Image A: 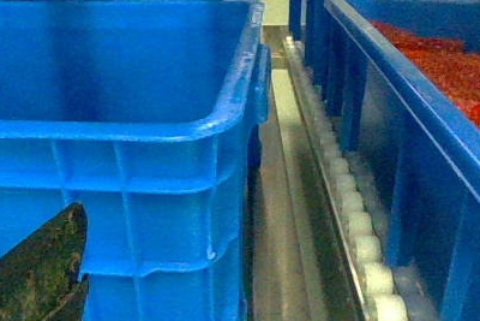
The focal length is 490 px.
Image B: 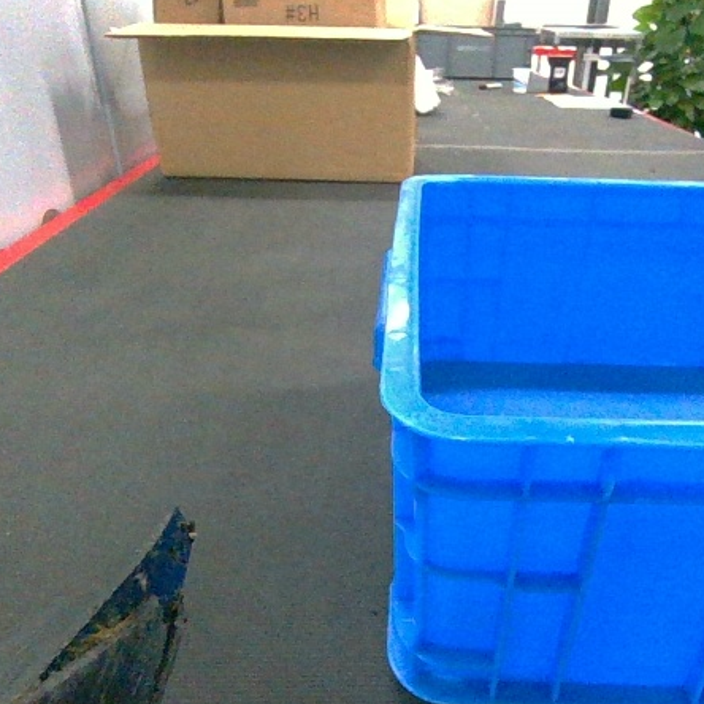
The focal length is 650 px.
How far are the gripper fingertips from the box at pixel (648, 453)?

The gap is 13.6cm.

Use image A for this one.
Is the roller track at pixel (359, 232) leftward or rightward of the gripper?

The answer is right.

